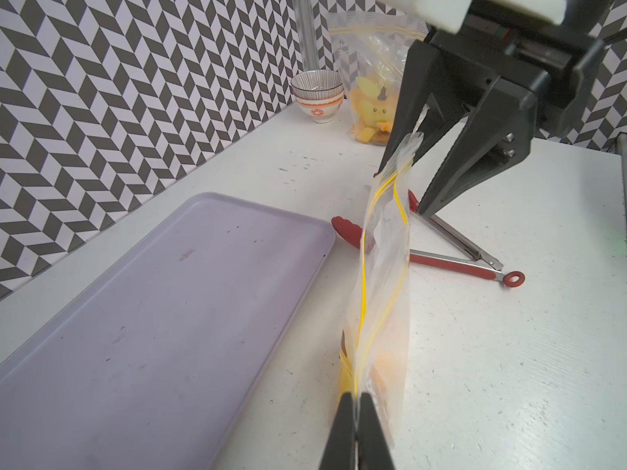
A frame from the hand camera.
As the crow flies, the surface at <475, 291> to the surface at <178, 138> is 57.3cm.
Measured from the camera, the farther of the surface at <355, 201> and the surface at <256, 362> is the surface at <355, 201>.
Between the surface at <589, 118> and the surface at <475, 291>, the one lying at greater depth is the surface at <589, 118>.
From where the picture was taken, the surface at <178, 138> is about 55.1cm away.
Along the camera's viewing axis, the surface at <460, 61> is 14.0cm out.
From the viewpoint of this photo, the surface at <582, 304> is 25.8cm away.
The Euclidean distance from the surface at <589, 118> to the surface at <582, 304> measures 41.0cm.
